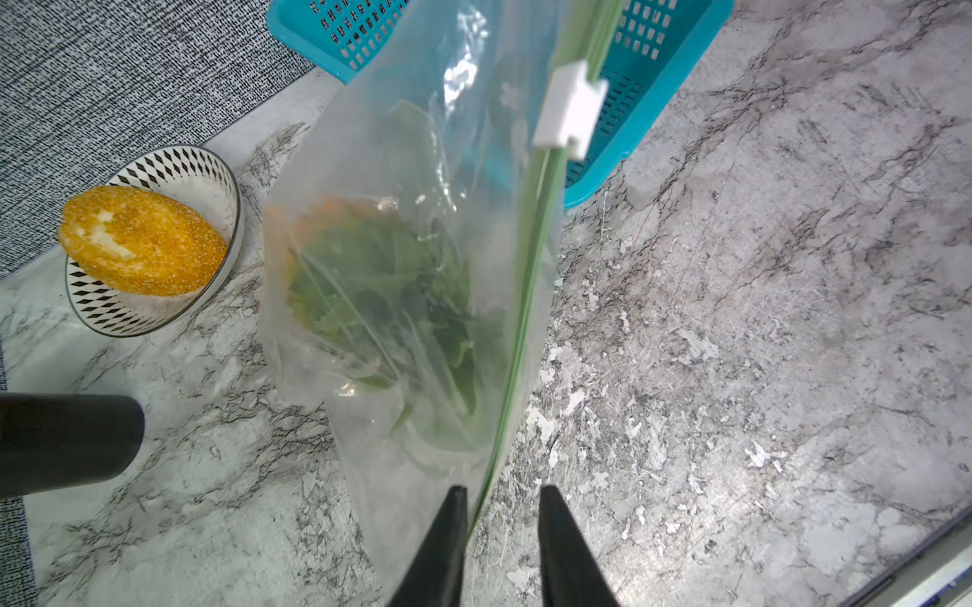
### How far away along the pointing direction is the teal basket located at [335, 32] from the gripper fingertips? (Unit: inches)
The teal basket located at [335, 32] is 14.4 in ahead.

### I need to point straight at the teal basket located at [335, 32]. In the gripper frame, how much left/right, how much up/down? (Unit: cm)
The alignment correction needed for the teal basket located at [335, 32] in the gripper's frame is 16.3 cm to the left and 16.8 cm up.

